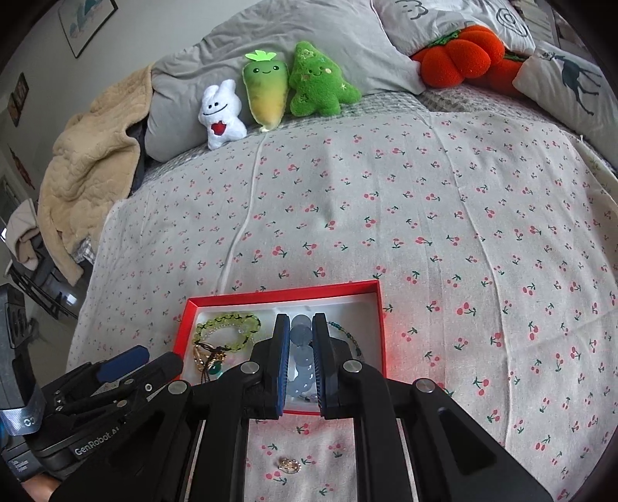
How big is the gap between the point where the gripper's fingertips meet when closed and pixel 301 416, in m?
0.106

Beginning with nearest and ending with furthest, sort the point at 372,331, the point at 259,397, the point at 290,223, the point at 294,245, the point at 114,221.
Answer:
1. the point at 259,397
2. the point at 372,331
3. the point at 294,245
4. the point at 290,223
5. the point at 114,221

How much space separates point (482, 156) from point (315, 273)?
30.0 cm

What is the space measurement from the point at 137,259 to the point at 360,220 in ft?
1.410

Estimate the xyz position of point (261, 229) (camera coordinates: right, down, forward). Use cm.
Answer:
(-5.5, -4.2, 31.4)

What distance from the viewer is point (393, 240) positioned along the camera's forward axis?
0.240 m

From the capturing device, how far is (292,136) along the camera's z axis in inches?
14.87

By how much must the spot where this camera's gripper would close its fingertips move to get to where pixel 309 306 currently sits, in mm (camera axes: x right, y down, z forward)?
(4, 0, 59)

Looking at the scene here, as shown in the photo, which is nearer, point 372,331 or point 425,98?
point 372,331

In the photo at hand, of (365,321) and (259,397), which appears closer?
(259,397)

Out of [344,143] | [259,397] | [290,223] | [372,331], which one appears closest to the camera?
[259,397]

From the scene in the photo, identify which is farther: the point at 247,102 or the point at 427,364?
the point at 247,102

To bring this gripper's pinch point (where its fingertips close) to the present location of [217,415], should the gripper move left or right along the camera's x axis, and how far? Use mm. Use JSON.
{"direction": "left", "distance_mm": 25}

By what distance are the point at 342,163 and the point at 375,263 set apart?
0.167 metres

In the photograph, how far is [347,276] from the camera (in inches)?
9.03

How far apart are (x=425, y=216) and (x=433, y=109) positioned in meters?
0.427

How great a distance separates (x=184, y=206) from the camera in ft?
1.344

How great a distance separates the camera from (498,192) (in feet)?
0.737

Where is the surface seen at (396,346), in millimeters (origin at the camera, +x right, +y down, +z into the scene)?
(80, 73, 182)

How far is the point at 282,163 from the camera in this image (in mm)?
358

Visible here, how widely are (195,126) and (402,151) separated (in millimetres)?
623

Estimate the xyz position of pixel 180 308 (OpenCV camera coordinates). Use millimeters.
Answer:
(-161, 63, 278)

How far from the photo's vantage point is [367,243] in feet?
0.802

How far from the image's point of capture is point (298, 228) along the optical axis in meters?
0.291

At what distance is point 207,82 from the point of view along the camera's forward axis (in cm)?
52.2

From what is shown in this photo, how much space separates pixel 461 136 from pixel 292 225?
0.307 m

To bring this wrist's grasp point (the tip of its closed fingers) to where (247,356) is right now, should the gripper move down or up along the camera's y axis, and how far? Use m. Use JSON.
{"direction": "down", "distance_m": 0.044}
